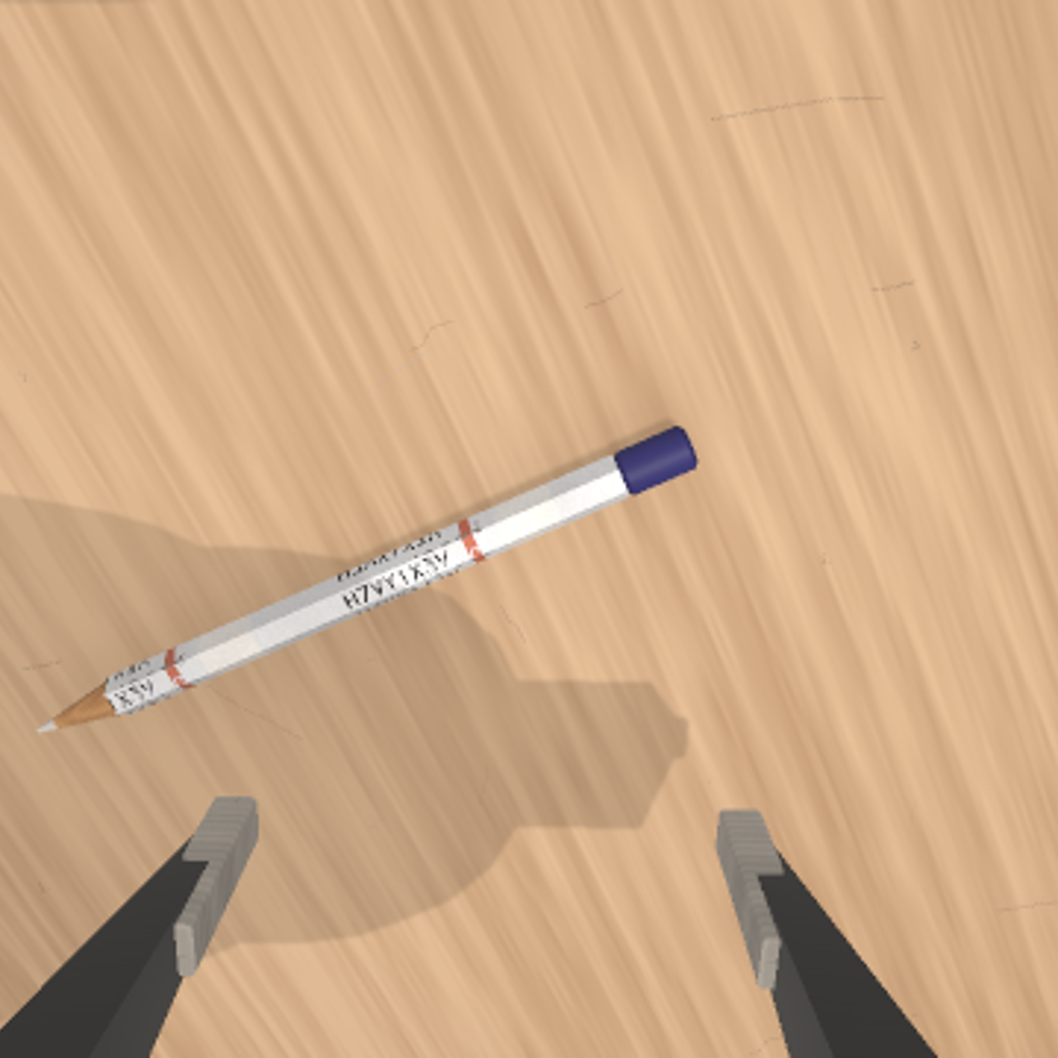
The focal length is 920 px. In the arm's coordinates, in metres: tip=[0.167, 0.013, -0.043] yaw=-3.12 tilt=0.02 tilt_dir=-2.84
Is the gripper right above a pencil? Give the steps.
Pencil: at (389, 577)
Where the gripper would land: (492, 730)
Error right in the image ≈ -0.021 m
Error up in the image ≈ 0.038 m
Image right, in the arm's axes = (cos(yaw), sin(yaw)) = (cos(-3.12), sin(-3.12)) = (-1.000, -0.022)
Image up, in the arm's axes = (-sin(yaw), cos(yaw)) = (0.022, -1.000)
Move = error right × image right + error up × image up = -0.021 × (-1.000, -0.022) + 0.038 × (0.022, -1.000) = (0.022, -0.038) m
Goal = tip + move = (0.167, 0.013) + (0.022, -0.038) = (0.189, -0.025) m
Distance to move = √(0.022² + (-0.038)²) = 0.044 m
Lined up (within 0.02 m)? 0.044 ≥ 0.02, so no
